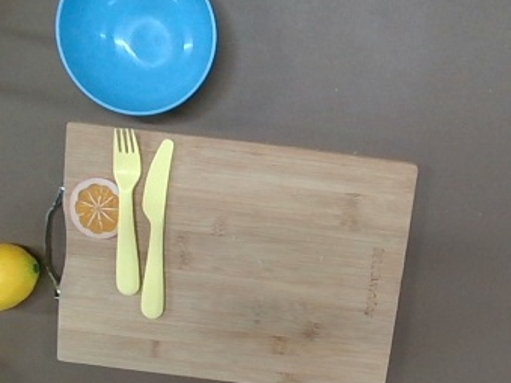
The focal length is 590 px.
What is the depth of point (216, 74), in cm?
55.0
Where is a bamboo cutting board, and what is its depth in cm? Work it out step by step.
Position in the image: (288, 235)
Edges: (66, 240), (400, 282)
Size in the image = sqrt((400 - 66)^2 + (282 - 240)^2) = 337 px
Actual size ≈ 32.5 cm
Distance = focal length * actual size / size in the image = 590 * 32.5 / 337 = 56.9 cm
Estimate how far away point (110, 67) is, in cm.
52.6
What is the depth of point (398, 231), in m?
0.56
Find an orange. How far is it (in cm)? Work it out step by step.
Position in the image: (94, 201)
Edges: (94, 178), (94, 237)
Size in the image = 237 - 178 = 59 px
Actual size ≈ 5.6 cm
Distance = focal length * actual size / size in the image = 590 * 5.6 / 59 = 56.0 cm
